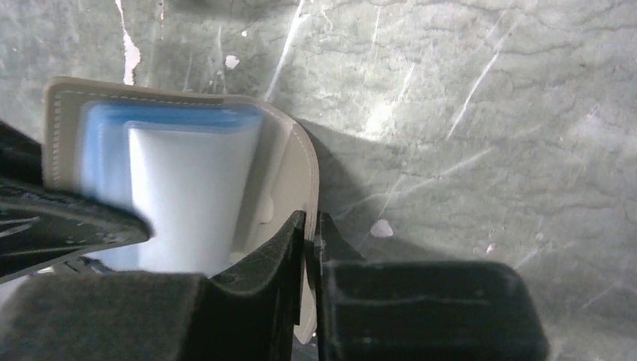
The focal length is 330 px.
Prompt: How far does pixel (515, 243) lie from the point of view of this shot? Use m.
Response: 0.119 meters

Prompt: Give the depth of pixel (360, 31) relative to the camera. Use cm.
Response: 12.3 centimeters

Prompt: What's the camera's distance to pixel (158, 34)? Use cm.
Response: 17.6 centimeters

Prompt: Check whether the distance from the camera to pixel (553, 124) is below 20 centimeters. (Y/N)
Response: Y

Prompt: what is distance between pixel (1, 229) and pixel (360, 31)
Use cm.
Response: 15.8 centimeters

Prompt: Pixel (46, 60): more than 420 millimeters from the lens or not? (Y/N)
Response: N

